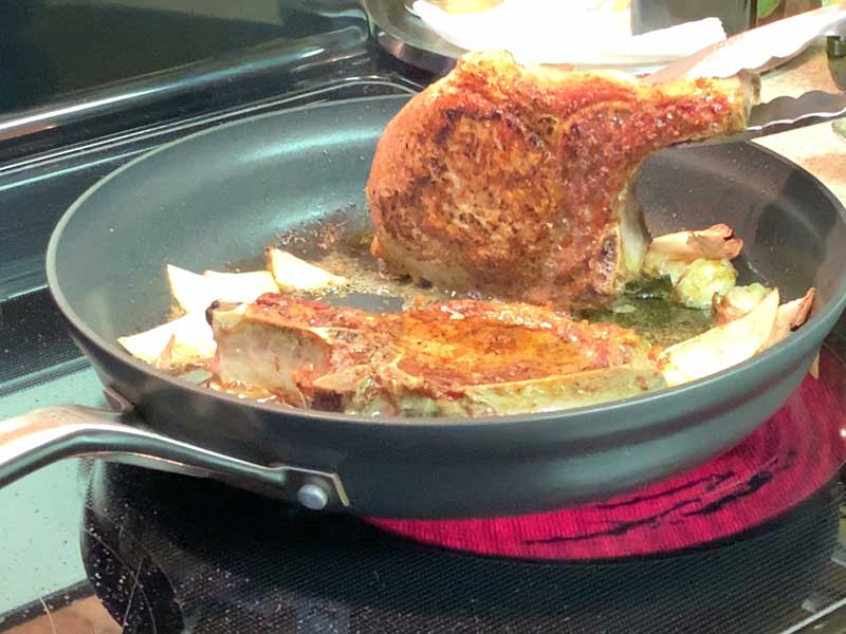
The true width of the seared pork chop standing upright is 11.0 centimetres.
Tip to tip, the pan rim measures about 26.1 centimetres.
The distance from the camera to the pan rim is 50.4 centimetres.
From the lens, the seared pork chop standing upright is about 65.9 centimetres away.
